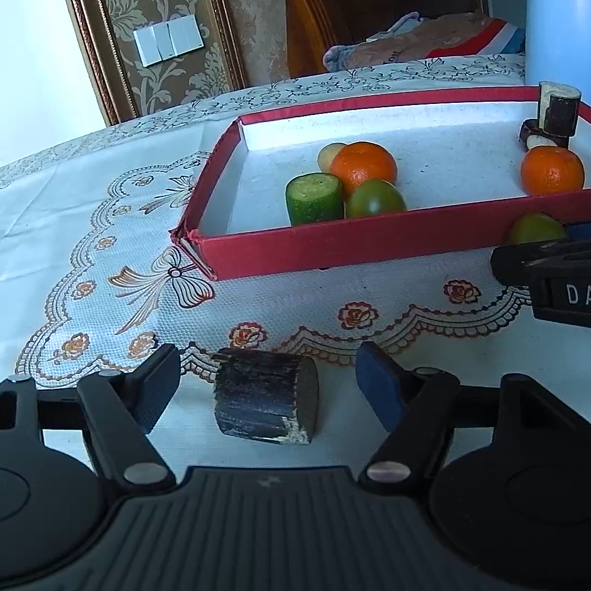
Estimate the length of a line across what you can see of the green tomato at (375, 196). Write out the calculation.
Physical size ≈ 2.9 cm
Edge pixels: (347, 200), (400, 193)
Size in the image = √((400 - 347)² + (200 - 193)²) = 53 px
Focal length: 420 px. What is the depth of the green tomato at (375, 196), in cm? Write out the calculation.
Distance from the camera = focal length · physical size / size in the image = 420 · 2.9 / 53 = 23.0 cm
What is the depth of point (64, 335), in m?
0.217
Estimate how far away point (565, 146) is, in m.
0.247
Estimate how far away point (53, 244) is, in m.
0.312
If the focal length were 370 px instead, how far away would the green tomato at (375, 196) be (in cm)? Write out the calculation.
Distance from the camera = focal length · physical size / size in the image = 370 · 2.9 / 53 = 20.2 cm
